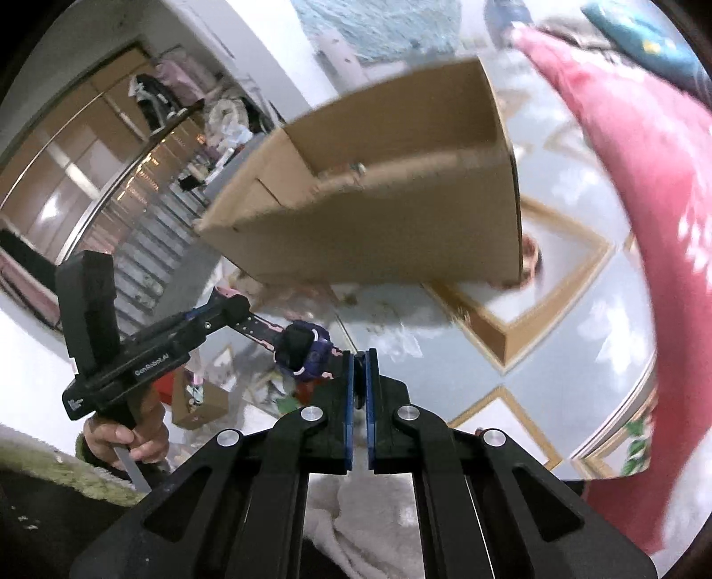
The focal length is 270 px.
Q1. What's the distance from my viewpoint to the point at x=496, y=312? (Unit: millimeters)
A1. 177 millimeters

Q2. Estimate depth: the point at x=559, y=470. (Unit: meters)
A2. 0.101 meters

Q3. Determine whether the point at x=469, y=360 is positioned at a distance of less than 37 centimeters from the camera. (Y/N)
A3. Y

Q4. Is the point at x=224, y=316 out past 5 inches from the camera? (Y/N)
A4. Y

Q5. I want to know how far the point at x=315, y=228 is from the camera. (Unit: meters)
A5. 0.187 meters

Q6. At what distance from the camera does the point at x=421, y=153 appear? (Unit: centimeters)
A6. 32.8 centimeters

